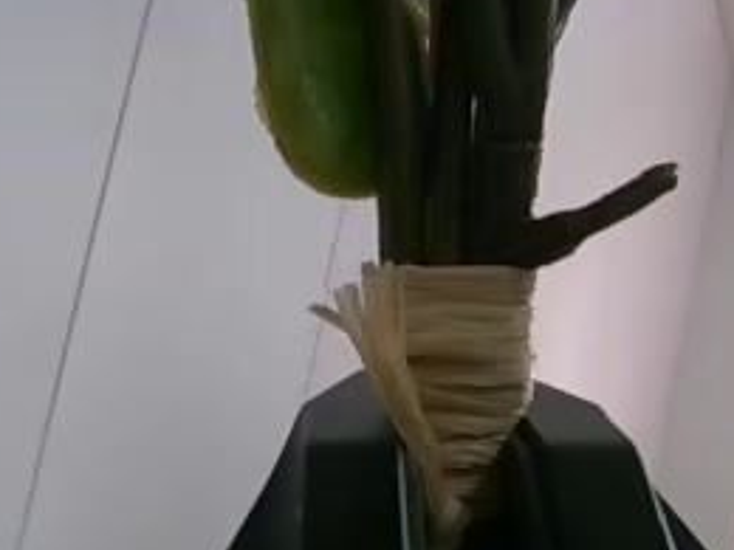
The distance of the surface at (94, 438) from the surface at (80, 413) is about 2.7 cm.
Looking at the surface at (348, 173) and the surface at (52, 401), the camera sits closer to the surface at (348, 173).
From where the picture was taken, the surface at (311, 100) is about 8.9 cm away.
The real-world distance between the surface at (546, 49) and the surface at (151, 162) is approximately 72.7 cm.
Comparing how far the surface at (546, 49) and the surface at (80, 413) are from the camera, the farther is the surface at (80, 413).
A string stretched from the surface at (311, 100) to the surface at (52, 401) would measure 70.2 cm.
